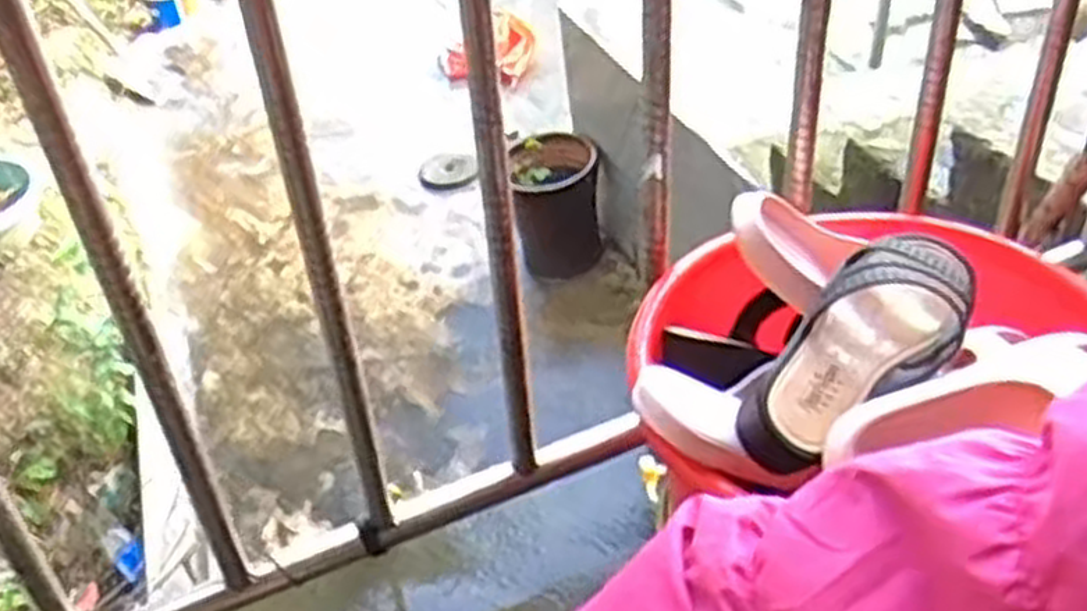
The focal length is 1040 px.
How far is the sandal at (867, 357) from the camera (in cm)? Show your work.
Opposite edges: (952, 248), (767, 469)
Actual size ≈ 19.4 cm
Size in pixels = sqrt((952 - 767)^2 + (469 - 248)^2) = 288 px
Distance = focal length * actual size / size in pixels = 1040 * 19.4 / 288 = 70.1 cm
